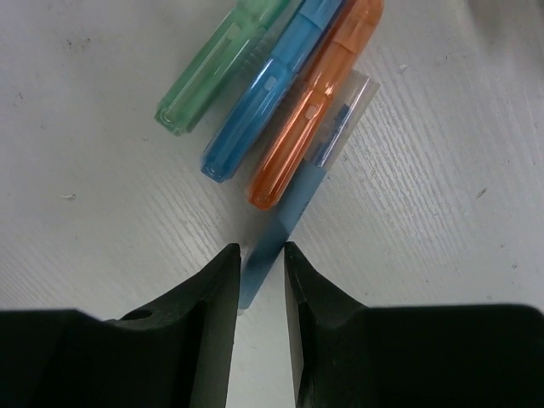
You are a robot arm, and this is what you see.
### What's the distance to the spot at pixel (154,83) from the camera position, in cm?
13.2cm.

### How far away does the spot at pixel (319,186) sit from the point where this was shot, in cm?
14.6cm.

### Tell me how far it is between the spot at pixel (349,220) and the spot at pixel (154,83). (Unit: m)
0.100m.

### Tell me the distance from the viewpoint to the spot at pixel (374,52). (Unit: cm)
12.8cm.

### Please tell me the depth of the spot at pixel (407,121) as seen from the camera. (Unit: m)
0.137m.

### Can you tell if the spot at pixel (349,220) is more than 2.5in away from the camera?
Yes.

